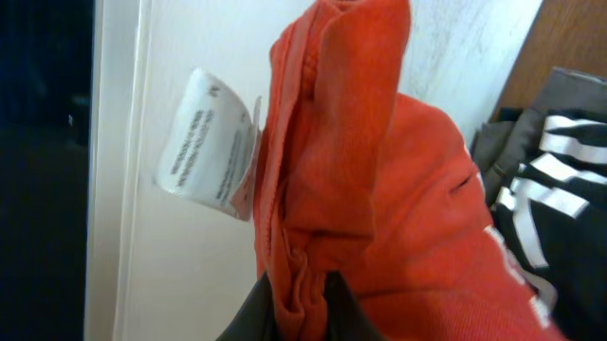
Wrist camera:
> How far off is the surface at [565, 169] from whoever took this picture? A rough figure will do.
Roughly 23 cm.
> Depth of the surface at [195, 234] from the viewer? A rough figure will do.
Roughly 26 cm.
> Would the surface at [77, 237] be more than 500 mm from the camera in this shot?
No.
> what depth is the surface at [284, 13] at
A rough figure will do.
Roughly 22 cm.
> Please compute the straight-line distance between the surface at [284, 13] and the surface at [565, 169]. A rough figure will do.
Roughly 24 cm.
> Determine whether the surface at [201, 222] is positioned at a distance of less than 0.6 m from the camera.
Yes.
